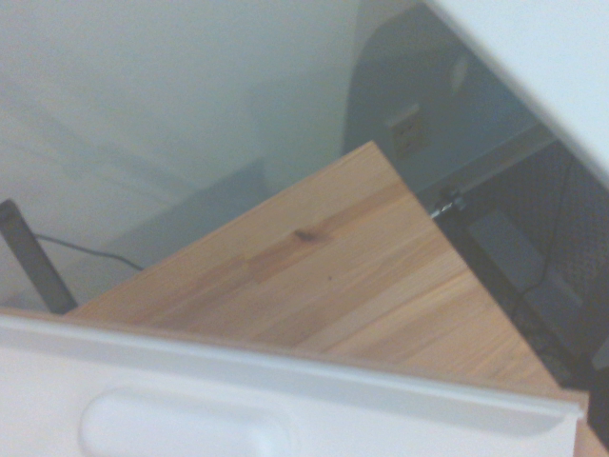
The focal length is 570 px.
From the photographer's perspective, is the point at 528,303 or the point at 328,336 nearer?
the point at 328,336

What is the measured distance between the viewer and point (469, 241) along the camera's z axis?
135.5 centimetres

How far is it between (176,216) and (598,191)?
37.85 inches

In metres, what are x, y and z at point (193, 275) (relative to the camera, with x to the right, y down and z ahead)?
(-0.113, 0.042, 0.602)

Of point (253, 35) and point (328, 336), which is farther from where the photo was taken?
point (253, 35)

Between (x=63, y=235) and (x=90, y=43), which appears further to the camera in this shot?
(x=63, y=235)

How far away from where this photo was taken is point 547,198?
1.38 m

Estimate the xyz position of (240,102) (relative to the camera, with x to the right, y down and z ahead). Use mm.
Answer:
(-98, -212, 918)

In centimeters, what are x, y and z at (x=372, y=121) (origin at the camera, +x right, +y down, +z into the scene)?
(13.5, -21.8, 110.1)

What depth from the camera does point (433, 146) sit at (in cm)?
125.5

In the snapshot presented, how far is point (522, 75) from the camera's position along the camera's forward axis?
58.5 centimetres

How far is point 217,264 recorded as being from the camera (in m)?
0.60

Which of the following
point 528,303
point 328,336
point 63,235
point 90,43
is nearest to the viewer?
point 328,336

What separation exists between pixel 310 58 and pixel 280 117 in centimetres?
11.6

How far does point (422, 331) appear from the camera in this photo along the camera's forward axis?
1.711ft

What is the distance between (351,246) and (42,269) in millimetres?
338

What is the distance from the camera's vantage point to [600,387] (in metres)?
1.04

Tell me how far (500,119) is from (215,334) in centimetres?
97.3

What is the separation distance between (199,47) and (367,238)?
1.342ft

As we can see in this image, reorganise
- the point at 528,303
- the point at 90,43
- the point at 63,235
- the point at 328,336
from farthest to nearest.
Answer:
the point at 528,303
the point at 63,235
the point at 90,43
the point at 328,336

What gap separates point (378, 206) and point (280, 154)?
0.49 meters

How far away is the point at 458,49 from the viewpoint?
105.8cm

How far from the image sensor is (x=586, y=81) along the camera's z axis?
0.56 meters
